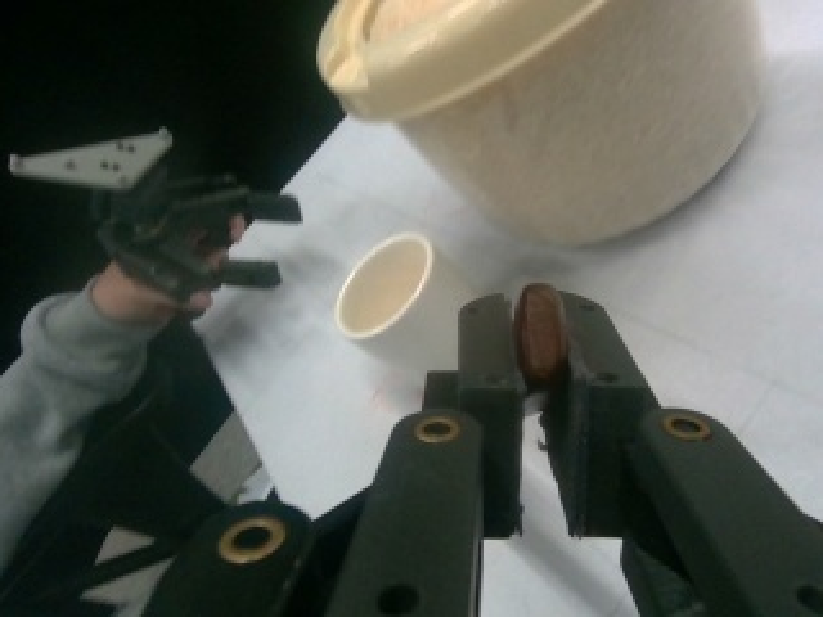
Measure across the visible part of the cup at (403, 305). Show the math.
Actual size ≈ 6.5 cm
Endpoints: (389, 360), (422, 234)
Size in pixels = √((422 - 389)² + (360 - 234)²) = 130 px
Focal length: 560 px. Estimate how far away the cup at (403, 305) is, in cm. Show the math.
Depth = focal length · actual size / size in pixels = 560 · 6.5 / 130 = 28.0 cm
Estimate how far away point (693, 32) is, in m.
0.21
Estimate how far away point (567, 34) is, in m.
0.19
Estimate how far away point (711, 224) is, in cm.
27.0
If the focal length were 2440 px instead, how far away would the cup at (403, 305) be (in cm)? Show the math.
Depth = focal length · actual size / size in pixels = 2440 · 6.5 / 130 = 122.0 cm
